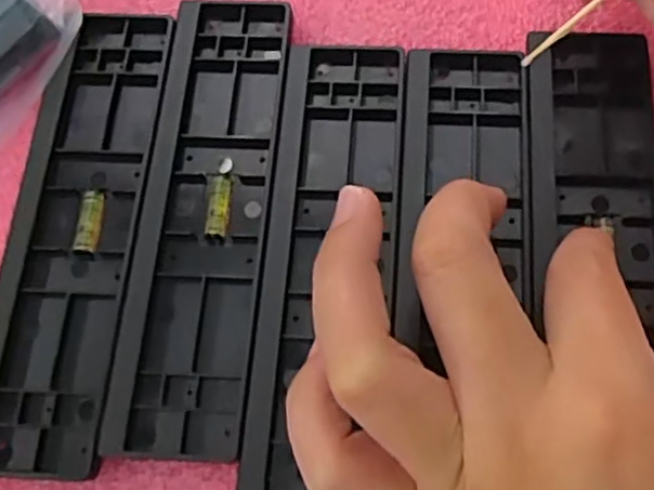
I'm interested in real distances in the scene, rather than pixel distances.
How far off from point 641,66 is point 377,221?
13.2 centimetres

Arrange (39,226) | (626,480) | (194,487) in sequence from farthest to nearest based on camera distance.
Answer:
(39,226)
(194,487)
(626,480)

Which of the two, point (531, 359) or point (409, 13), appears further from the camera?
point (409, 13)

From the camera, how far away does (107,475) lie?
229mm

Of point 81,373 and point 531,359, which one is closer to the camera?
point 531,359

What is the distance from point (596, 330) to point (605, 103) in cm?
11.3

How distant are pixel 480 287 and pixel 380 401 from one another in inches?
1.36

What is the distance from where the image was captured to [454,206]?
7.09 inches

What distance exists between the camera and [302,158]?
0.813 ft

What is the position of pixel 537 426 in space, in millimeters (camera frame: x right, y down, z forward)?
(45, 39, 152)

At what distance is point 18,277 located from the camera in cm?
24.3

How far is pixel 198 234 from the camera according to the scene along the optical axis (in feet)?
0.801

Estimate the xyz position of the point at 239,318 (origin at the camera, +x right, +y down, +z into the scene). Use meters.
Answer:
(-0.028, 0.023, 0.236)

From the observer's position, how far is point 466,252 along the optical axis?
0.540 feet

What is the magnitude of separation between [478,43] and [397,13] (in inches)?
1.29

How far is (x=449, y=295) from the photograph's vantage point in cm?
16.3

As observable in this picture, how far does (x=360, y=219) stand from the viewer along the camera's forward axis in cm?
17.5

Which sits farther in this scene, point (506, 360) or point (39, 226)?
point (39, 226)

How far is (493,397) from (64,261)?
6.07 inches

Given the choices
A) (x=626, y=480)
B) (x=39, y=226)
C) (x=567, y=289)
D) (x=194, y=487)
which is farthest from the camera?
(x=39, y=226)

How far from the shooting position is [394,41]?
0.262 m

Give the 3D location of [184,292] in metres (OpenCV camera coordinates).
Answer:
(-0.046, 0.015, 0.239)

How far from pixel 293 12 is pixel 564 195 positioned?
12.3cm
